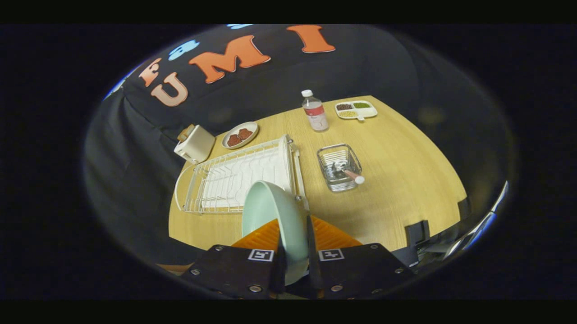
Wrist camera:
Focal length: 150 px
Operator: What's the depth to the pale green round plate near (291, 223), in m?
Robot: About 0.112 m
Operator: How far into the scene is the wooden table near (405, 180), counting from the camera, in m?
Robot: About 0.305 m
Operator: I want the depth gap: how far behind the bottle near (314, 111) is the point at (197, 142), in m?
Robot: About 0.143 m
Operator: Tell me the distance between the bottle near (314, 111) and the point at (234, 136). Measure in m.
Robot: About 0.399 m
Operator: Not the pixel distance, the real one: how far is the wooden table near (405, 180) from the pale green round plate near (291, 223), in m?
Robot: About 0.355 m
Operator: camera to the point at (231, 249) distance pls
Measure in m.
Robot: About 0.075 m
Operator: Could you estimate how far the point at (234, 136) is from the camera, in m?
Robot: About 0.630 m
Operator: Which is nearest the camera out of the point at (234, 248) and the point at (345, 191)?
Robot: The point at (234, 248)
